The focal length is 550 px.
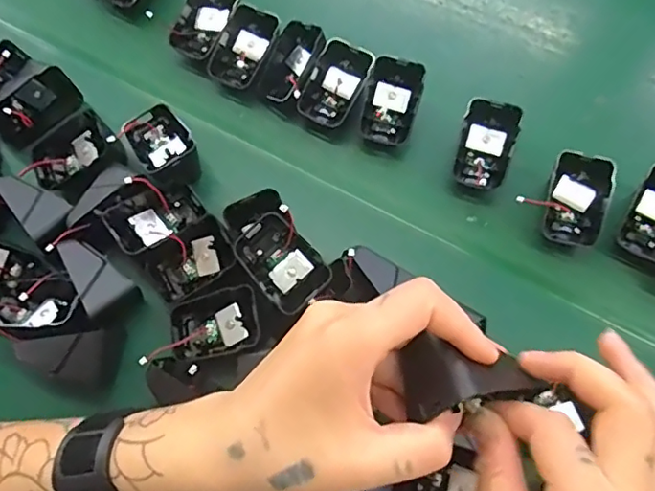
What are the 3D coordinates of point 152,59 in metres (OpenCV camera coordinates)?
(-0.164, -0.174, 0.517)

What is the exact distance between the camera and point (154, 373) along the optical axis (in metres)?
0.379

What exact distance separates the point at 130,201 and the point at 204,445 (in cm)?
23.9

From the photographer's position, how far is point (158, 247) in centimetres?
40.4

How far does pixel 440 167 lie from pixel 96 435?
329 mm

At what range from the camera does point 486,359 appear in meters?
0.241

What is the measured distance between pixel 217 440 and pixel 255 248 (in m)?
0.178

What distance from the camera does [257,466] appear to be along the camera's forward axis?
0.230m

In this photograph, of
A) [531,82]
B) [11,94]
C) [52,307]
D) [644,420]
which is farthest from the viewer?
[531,82]

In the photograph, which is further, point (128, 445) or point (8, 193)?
point (8, 193)

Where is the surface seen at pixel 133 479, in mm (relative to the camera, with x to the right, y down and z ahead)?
(-90, 108, 255)

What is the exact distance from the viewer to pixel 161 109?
0.455m

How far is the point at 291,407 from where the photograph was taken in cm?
22.8

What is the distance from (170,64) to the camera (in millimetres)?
511

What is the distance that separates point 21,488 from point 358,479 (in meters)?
0.176

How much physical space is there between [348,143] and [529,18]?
21.4 cm

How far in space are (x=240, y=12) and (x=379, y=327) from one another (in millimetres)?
359

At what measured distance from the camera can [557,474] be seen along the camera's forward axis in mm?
218

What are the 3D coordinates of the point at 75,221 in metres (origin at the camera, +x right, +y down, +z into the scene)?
(-0.186, -0.018, 0.405)

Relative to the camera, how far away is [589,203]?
1.398 feet

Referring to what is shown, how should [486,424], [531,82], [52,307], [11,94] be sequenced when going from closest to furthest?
1. [486,424]
2. [52,307]
3. [11,94]
4. [531,82]

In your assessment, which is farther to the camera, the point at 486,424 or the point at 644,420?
the point at 486,424

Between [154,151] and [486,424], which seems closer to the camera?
[486,424]
